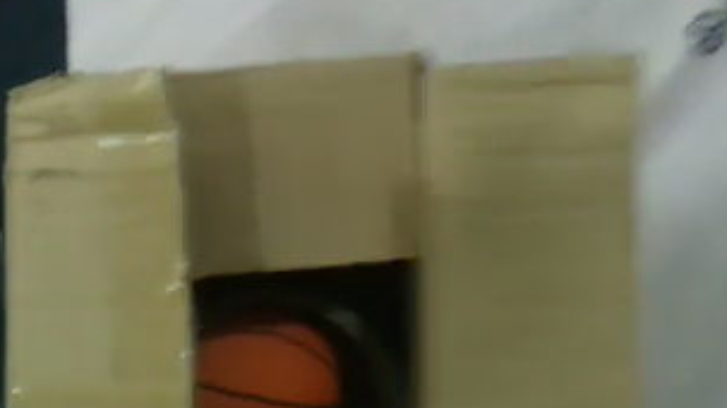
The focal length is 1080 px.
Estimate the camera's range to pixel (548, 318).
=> 11.0 inches
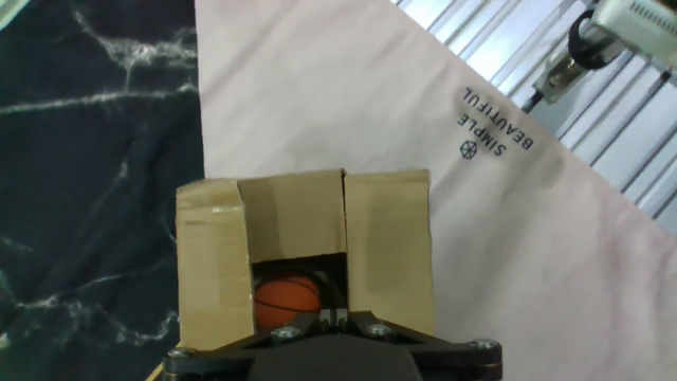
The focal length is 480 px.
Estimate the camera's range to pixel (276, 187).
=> 12.7 inches
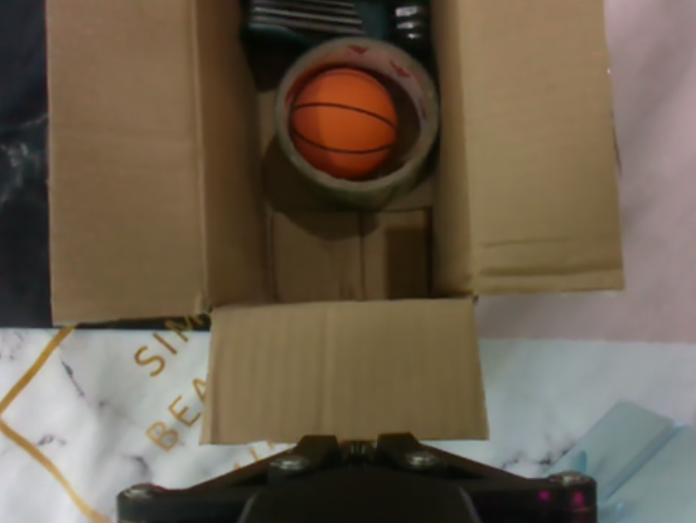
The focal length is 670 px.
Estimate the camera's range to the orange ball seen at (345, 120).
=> 14.0 inches
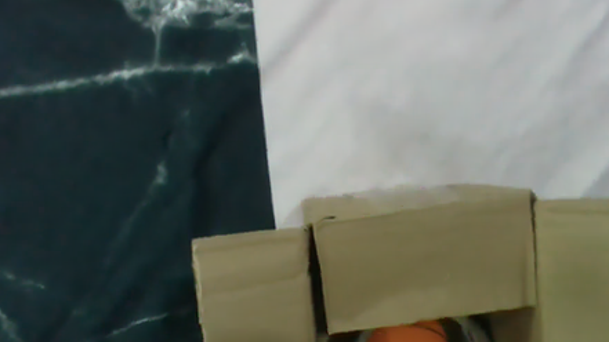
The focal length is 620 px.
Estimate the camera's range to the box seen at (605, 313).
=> 11.3 inches
